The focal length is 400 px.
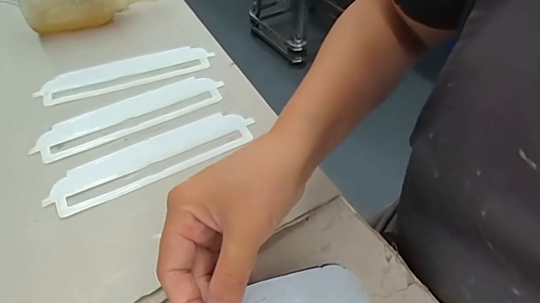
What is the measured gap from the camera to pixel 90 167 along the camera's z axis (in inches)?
14.49

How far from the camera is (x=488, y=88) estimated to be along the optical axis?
234mm

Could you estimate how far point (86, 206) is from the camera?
339 millimetres

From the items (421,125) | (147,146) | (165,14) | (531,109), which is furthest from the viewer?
(165,14)

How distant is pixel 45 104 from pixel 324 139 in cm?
30.9

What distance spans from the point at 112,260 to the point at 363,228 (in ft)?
0.643

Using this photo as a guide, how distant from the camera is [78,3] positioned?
0.472 metres

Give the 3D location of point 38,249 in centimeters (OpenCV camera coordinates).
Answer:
(-17.9, 7.6, 31.8)

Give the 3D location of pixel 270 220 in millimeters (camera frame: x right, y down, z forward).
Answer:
(0, 40, 232)

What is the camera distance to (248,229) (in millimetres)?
226

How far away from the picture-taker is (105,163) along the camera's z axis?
1.213ft

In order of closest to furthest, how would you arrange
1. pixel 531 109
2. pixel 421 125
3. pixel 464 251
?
pixel 531 109, pixel 464 251, pixel 421 125

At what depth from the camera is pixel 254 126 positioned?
1.292ft

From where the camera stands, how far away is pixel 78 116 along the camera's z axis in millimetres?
411

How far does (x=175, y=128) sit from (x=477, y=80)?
27.0 centimetres

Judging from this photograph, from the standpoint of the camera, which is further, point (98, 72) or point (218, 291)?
point (98, 72)

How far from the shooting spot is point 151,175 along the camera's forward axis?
35.8 centimetres

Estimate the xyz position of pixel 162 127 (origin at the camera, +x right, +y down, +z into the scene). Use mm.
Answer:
(-105, -24, 398)

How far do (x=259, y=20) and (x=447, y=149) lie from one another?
144.5 centimetres

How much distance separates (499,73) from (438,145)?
8.1cm

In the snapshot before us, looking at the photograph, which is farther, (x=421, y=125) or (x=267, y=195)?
(x=421, y=125)

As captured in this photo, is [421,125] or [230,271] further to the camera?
[421,125]

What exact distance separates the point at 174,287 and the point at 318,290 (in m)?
0.095
